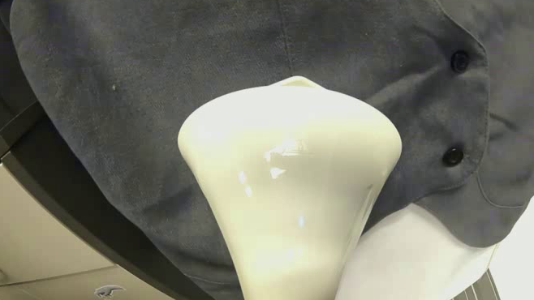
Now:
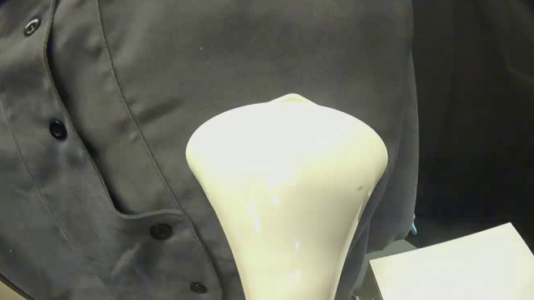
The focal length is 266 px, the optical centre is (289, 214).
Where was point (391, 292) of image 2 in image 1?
hidden
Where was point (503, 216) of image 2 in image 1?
out of view
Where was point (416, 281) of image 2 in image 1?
hidden
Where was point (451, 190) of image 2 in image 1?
hidden
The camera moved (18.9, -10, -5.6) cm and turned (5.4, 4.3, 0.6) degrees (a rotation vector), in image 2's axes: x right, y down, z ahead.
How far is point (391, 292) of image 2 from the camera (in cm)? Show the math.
In image 1: hidden, so can't triangulate
Depth by eye ≈ 54.8 cm
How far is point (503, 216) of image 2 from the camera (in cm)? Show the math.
In image 1: out of view, so can't triangulate
Depth by eye ≈ 72.8 cm
